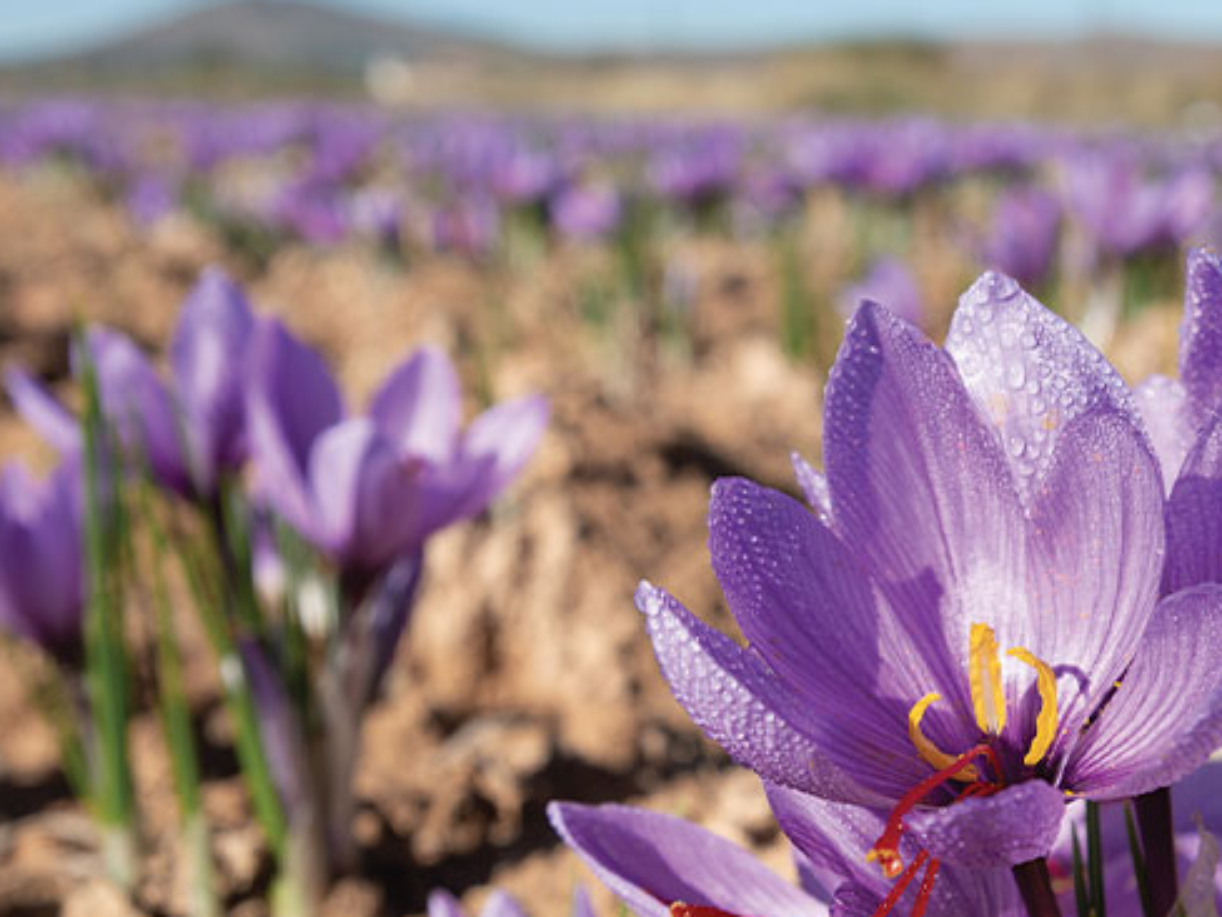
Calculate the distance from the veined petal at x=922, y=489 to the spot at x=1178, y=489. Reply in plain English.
2.4 cm
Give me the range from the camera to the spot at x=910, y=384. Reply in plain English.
It's roughly 19.0 cm from the lens.
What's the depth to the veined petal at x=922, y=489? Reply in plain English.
Depth: 19.4 cm.
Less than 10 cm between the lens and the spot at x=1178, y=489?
Nope
